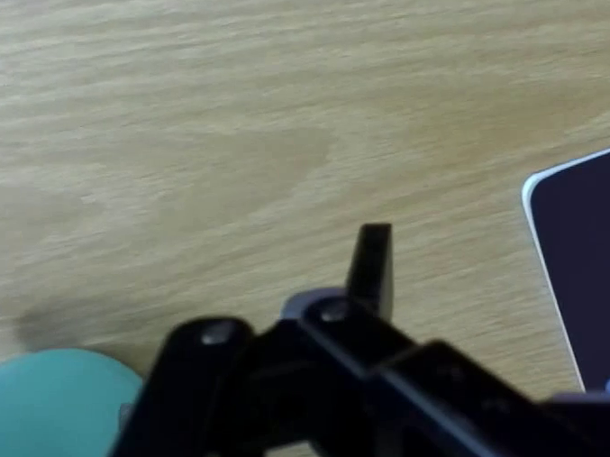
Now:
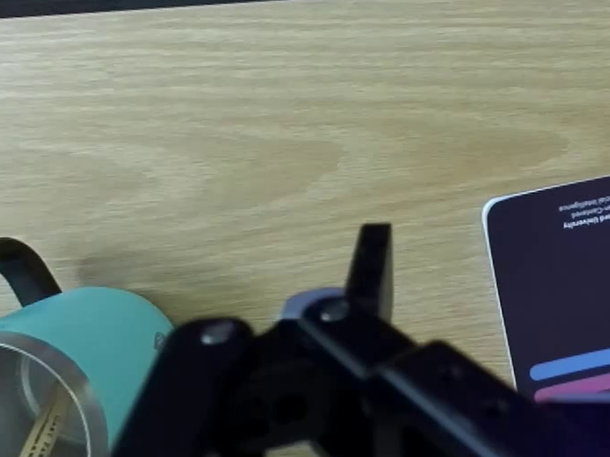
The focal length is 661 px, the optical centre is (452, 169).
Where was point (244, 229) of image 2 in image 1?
[220, 254]
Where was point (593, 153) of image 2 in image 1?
out of view
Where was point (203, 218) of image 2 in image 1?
[165, 247]
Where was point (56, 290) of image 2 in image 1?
out of view
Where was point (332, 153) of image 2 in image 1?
[318, 142]
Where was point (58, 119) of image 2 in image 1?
out of view
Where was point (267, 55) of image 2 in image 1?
[215, 24]
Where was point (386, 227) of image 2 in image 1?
on the gripper
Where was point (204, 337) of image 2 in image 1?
on the gripper
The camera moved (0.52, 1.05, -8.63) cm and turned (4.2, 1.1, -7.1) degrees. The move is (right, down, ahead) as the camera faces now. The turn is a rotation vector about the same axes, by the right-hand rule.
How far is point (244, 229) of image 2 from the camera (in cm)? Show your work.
Match in image 1: (220, 254)
Lens distortion: small
Corrected for the turn = (220, 254) rotated by (-4.2, -1.1, 7.1) degrees = (191, 274)
Shift in x = 191 - 244 = -53 px
Pixels from centre = 191 - 452 = -261 px
Depth = (focal length * move right - pixels from centre * move ahead) / shift = (661 * 0.52 - (-261) * (-8.63)) / (-53) = (343.72 - 2252.43) / (-53) = -1908.71 / (-53) = 36.0 cm
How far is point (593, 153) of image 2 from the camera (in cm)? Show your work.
Match in image 1: out of view, so can't triangulate
Depth: about 37.3 cm
